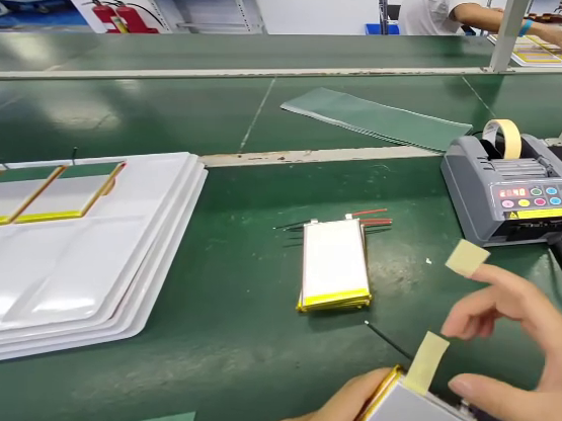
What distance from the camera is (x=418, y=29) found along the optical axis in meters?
1.108

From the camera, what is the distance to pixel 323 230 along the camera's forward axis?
40.0cm

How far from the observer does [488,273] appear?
0.592 ft

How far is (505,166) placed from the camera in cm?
30.0

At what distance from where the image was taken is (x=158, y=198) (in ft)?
1.687

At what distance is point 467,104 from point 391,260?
87.4 cm

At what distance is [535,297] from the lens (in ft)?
0.549

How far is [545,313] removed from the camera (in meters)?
0.162

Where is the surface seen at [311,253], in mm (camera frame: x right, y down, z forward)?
(35, 61, 382)

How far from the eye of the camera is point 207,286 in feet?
1.487

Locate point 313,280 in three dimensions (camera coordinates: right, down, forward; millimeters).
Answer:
(36, 92, 361)

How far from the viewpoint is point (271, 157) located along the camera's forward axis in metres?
0.593

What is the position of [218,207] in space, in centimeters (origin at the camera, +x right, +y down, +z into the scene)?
(-8.1, -1.0, 54.1)

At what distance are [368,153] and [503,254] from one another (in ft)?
1.034

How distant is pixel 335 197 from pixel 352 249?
15.1 centimetres

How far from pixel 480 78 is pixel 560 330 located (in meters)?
0.917
